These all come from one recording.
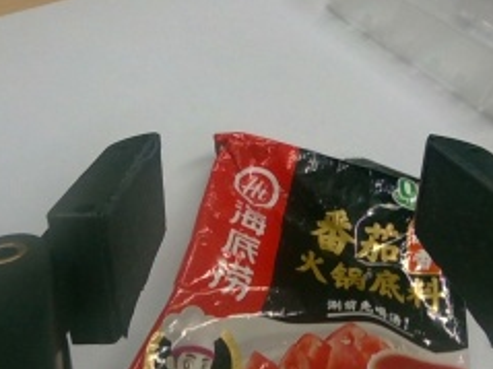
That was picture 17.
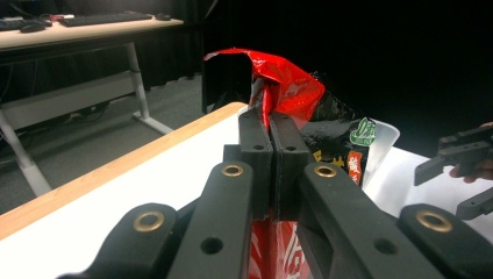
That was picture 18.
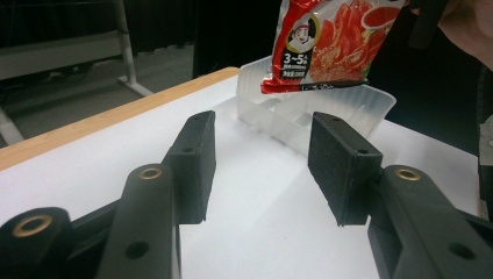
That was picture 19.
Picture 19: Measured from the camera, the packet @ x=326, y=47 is 273 millimetres away.
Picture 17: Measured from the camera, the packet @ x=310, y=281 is 223 millimetres away.
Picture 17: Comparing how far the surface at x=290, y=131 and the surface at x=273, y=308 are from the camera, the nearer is the surface at x=273, y=308.
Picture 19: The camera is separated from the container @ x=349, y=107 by 453 millimetres.
